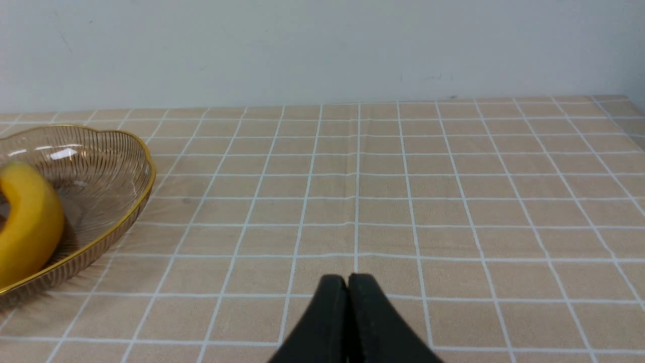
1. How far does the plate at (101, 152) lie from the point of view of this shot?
It's roughly 48.6 cm from the lens.
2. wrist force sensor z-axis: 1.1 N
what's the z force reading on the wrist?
The wrist z-axis force reads 1.1 N.
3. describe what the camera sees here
A tan surface with a white grid of lines, a brownish basket or bowl holding a yellow-orange curved object at the left edge, a pale wall behind, and dark gripper tips at the bottom.
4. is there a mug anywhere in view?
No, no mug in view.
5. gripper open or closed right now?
It looks closed, with the dark tips together at the bottom of the frame.
